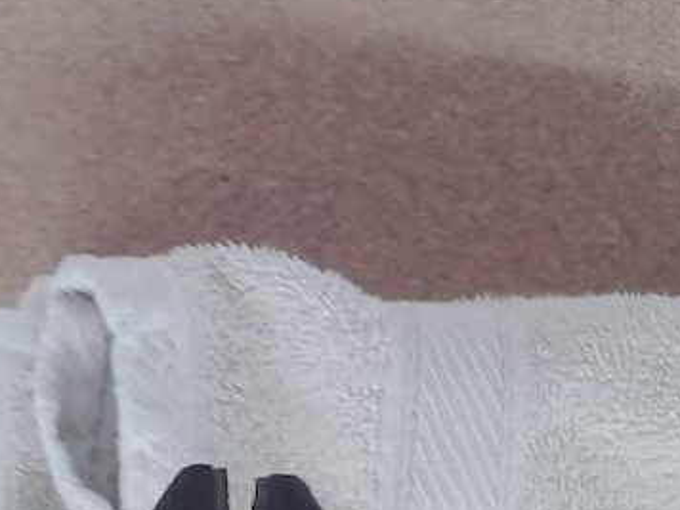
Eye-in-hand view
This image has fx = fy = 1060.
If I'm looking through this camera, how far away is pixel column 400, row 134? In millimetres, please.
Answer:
231mm
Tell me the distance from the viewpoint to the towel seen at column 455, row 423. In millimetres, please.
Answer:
213mm
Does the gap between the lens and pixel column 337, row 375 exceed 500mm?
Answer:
no
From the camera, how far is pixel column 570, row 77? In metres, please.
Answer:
0.231m
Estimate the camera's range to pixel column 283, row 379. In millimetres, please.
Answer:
204mm
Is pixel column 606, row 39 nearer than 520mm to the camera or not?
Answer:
yes
